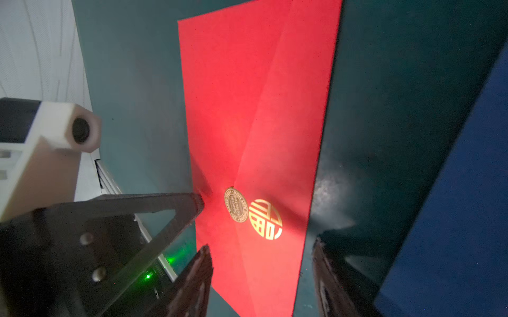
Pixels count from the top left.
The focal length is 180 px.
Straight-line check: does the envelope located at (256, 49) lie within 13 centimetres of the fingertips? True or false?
True

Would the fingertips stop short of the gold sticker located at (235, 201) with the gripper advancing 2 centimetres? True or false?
True

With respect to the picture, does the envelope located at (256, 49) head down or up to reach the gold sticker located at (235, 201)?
down

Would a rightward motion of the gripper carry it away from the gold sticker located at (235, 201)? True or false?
True

